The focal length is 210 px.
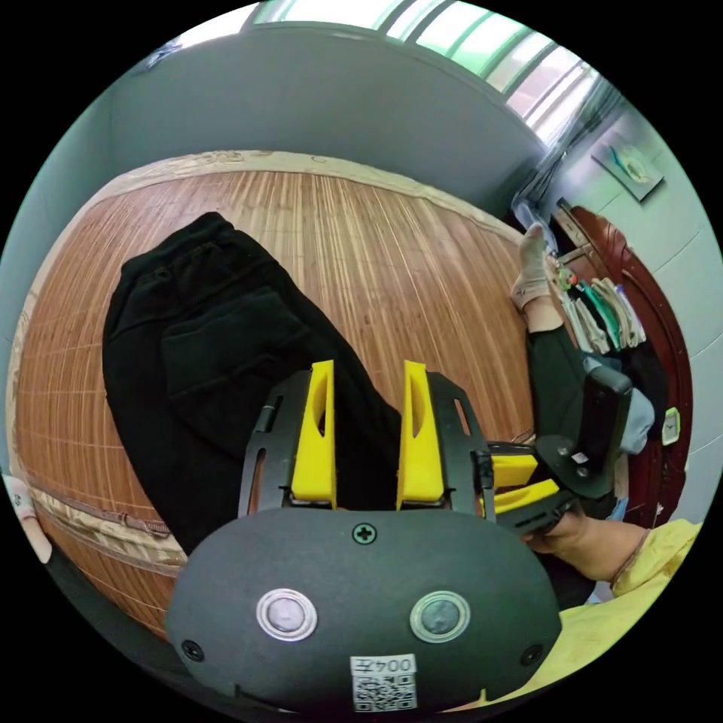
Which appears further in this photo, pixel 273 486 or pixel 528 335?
pixel 528 335

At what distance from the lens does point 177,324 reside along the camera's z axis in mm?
194

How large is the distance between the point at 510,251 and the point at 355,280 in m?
0.83

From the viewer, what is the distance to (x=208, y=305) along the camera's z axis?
0.22 metres

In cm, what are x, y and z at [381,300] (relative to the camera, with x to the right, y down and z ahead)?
(3.1, -11.1, 33.9)

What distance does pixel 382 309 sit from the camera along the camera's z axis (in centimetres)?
33.3

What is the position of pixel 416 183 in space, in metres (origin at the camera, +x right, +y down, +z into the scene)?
(0.199, -0.679, 0.592)

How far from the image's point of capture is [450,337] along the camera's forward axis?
366 millimetres

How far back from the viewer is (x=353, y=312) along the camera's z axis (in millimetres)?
314

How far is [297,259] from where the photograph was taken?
0.31 metres

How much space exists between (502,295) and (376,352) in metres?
0.47

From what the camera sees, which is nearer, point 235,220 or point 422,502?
point 422,502

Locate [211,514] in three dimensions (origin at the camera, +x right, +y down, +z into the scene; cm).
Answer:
(-15.3, 14.8, 14.9)

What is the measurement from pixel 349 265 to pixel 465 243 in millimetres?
431

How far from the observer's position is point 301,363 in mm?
222

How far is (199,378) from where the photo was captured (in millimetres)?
183

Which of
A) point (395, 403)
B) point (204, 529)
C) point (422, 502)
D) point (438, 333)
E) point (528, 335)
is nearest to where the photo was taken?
point (422, 502)

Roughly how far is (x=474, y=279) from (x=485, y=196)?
160.6cm

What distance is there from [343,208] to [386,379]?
15.79 inches

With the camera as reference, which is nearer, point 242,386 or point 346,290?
point 242,386

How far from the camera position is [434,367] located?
0.33 metres

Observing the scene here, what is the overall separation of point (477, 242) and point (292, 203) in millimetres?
583

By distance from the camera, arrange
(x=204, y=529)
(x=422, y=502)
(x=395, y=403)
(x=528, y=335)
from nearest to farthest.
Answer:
(x=422, y=502), (x=204, y=529), (x=395, y=403), (x=528, y=335)
